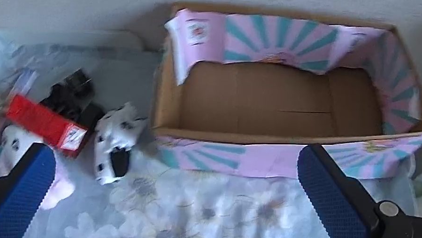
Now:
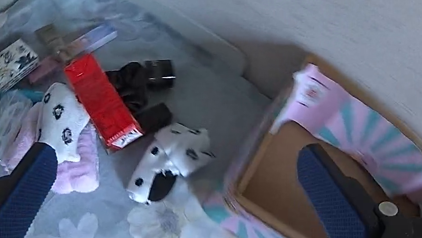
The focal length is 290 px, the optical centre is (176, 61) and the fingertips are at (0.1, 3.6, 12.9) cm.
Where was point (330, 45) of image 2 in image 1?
out of view
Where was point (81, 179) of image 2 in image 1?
[59, 187]
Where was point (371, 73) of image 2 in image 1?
out of view
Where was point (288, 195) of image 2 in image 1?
[218, 112]
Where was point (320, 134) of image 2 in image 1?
[227, 58]
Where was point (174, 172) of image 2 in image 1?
[122, 146]
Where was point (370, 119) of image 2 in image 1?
[257, 23]
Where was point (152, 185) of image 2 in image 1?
[112, 164]
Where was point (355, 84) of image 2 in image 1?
[225, 4]
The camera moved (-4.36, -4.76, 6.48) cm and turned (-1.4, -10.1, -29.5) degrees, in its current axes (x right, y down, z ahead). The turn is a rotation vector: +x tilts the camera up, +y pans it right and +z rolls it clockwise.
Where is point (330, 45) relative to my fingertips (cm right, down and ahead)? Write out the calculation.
Same point in image 1: out of view, so can't triangulate
Depth ≈ 25.6 cm
Right of the camera ≈ 15.1 cm
Down from the camera ≈ -1.6 cm
Offset = (right, down, depth) − fingertips = (15.1, -1.6, 25.6) − (0.1, 3.6, 12.9) = (15.0, -5.2, 12.7) cm
Between the fingers? no
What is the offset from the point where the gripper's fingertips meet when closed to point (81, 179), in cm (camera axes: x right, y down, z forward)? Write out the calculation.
Same point in image 1: (59, 187)
Lens distortion: too large to triangulate
Depth ≈ 25.5 cm
Right of the camera ≈ -9.2 cm
Down from the camera ≈ 11.5 cm
Offset = (right, down, depth) − fingertips = (-9.2, 11.5, 25.5) − (0.1, 3.6, 12.9) = (-9.3, 7.9, 12.6) cm
Between the fingers? no
